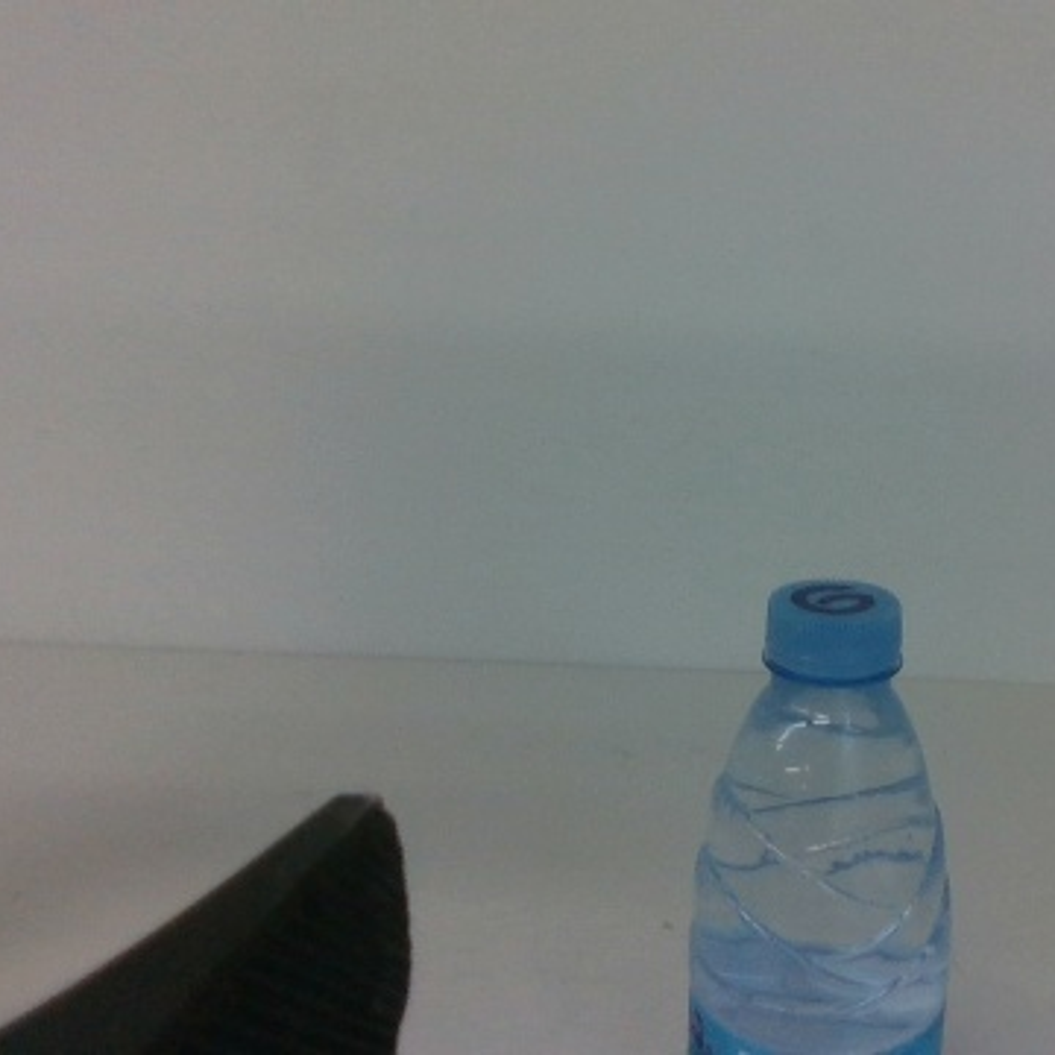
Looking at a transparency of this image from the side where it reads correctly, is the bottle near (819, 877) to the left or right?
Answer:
right
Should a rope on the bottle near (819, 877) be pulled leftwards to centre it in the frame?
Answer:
yes
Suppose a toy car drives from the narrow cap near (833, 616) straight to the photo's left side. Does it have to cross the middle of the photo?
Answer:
yes
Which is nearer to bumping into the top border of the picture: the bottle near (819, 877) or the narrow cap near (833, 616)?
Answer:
the narrow cap
